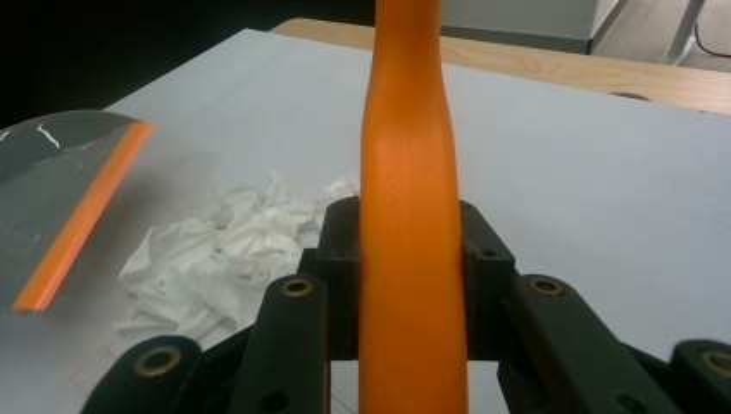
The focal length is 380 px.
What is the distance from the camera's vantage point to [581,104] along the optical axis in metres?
0.314

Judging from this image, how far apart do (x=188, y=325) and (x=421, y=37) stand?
215mm

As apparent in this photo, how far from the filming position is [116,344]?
0.793 feet

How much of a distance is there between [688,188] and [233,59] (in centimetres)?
52.2

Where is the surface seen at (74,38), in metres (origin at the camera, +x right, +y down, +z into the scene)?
(-0.381, -0.221, 0.490)

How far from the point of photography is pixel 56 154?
306 mm

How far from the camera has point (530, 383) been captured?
0.218ft

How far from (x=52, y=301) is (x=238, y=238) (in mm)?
163

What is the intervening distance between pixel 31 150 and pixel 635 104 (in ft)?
1.607

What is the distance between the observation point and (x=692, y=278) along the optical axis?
19.7 centimetres

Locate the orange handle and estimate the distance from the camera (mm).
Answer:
(411, 214), 84 mm

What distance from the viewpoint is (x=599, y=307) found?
0.197 metres

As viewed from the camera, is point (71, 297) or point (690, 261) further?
point (71, 297)

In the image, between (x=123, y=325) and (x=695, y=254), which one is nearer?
(x=695, y=254)

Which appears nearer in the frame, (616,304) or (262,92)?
(616,304)

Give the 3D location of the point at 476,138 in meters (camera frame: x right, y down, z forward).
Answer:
(0.093, -0.056, 0.311)

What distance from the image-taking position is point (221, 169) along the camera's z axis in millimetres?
352

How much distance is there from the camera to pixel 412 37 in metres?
0.098
